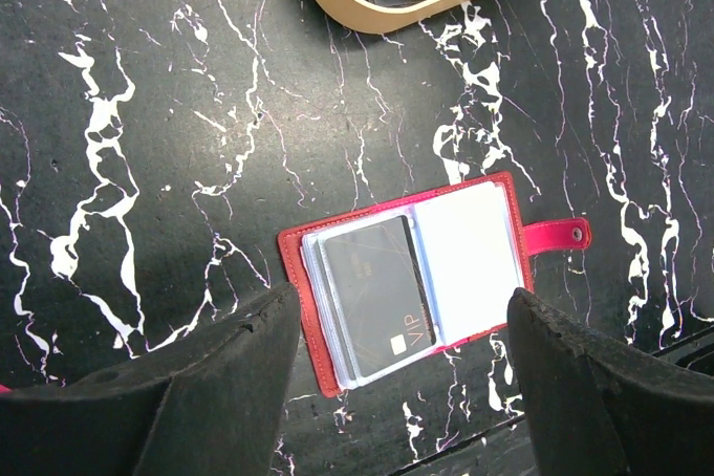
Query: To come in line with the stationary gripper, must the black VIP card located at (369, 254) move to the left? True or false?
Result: false
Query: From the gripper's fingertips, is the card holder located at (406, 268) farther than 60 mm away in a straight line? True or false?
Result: true
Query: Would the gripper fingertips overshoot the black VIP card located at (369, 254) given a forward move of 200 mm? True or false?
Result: true
